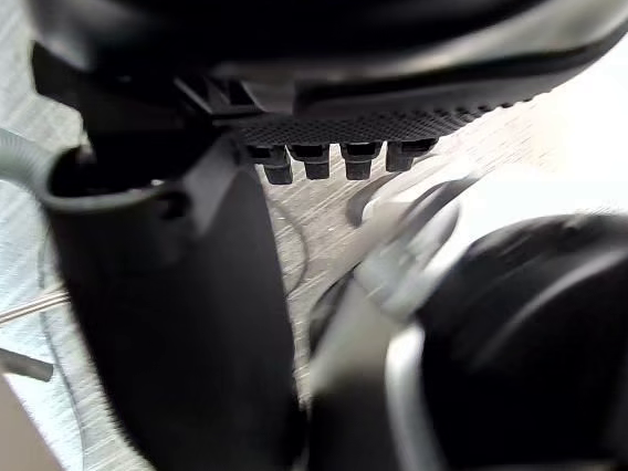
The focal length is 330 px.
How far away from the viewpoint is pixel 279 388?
70 mm

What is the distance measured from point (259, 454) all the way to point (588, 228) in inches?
4.77

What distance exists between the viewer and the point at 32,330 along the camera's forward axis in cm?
86.5

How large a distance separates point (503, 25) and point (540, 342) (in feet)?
0.275

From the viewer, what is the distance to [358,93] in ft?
0.176

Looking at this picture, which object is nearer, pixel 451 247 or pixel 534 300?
pixel 534 300

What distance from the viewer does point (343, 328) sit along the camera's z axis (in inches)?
4.62

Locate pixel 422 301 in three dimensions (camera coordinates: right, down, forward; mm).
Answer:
(40, 24, 120)

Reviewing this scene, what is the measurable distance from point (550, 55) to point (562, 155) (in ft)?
2.095

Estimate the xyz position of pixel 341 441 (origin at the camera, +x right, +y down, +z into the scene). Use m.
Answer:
(0.007, 0.049, 0.080)

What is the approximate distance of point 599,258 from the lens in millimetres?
97

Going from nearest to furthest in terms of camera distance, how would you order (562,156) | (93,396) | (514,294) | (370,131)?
(370,131)
(514,294)
(562,156)
(93,396)

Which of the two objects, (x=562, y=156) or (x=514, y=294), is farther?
(x=562, y=156)

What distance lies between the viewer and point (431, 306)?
116mm

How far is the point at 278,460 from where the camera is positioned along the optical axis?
0.239 ft

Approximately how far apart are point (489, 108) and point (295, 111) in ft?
0.124

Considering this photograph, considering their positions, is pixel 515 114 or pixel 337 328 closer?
pixel 337 328

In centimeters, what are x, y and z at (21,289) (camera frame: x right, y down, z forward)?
(-71.3, 13.1, 85.4)

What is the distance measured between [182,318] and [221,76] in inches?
1.44

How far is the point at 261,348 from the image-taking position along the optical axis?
0.205ft

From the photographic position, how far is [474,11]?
4.2 cm

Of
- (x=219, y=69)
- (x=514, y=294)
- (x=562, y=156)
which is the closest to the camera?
(x=219, y=69)

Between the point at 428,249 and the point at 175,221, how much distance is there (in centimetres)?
13.4
